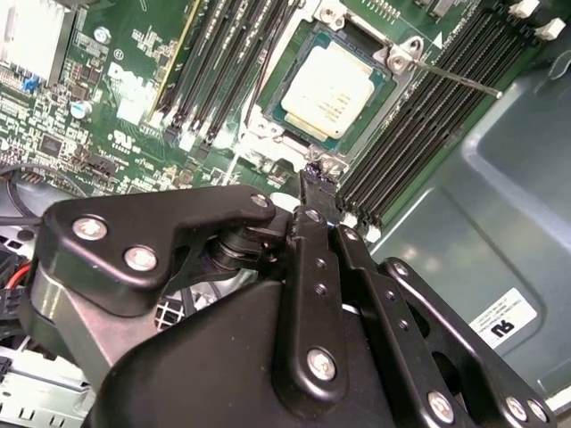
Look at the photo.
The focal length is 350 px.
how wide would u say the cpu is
4.2 centimetres
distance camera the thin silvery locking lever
15.9 centimetres
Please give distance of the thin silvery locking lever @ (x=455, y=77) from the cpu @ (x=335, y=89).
6.3 centimetres
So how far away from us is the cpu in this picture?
19.8 centimetres
